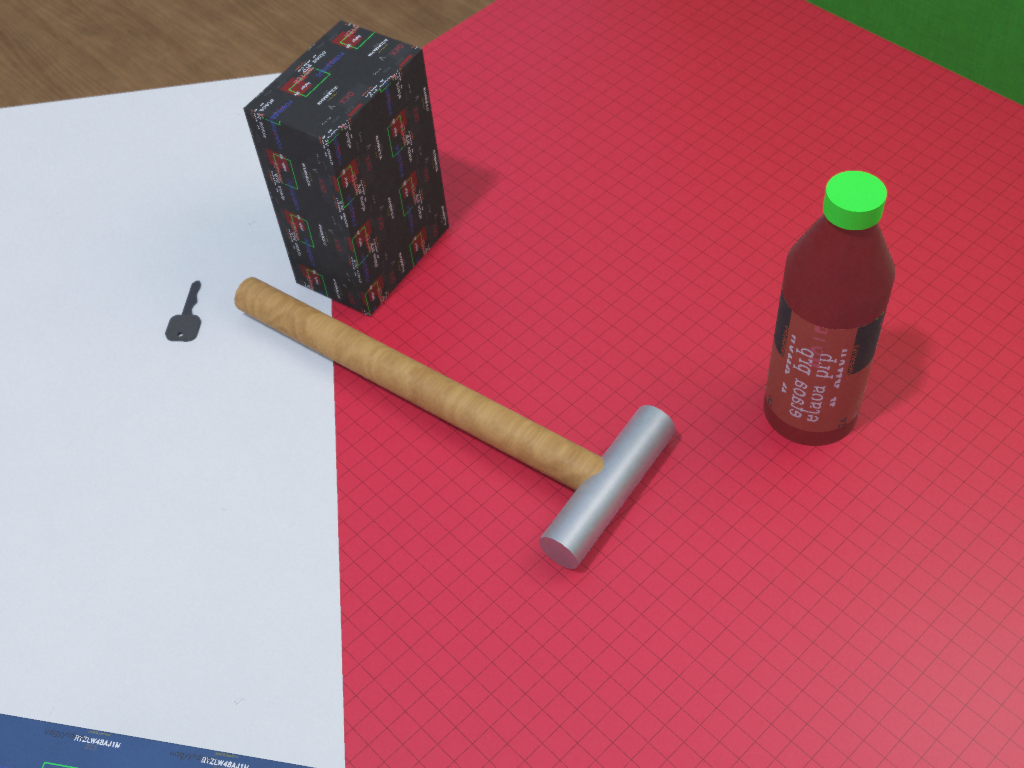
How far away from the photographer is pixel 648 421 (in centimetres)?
73.5

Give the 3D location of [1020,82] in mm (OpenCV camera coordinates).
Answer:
(381, -226, 914)

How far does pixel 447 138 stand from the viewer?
94.6cm

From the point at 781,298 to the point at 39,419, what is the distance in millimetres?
481

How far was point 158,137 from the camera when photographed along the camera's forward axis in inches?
38.10

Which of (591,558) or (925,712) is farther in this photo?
(591,558)

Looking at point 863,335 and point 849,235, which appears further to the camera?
point 863,335

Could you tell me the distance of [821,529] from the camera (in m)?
0.713

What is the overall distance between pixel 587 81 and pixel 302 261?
29.5cm

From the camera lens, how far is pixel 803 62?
97.3cm

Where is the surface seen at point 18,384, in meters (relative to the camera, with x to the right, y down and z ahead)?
(-0.332, 0.000, 0.820)

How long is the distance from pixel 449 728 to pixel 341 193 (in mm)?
323

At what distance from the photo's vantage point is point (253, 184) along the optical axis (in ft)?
3.040

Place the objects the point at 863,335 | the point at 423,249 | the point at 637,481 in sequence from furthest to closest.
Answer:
the point at 423,249 > the point at 637,481 > the point at 863,335

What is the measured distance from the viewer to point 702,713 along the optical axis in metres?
0.650

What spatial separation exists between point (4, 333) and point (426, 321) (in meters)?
0.296

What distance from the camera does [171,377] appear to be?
81.5cm
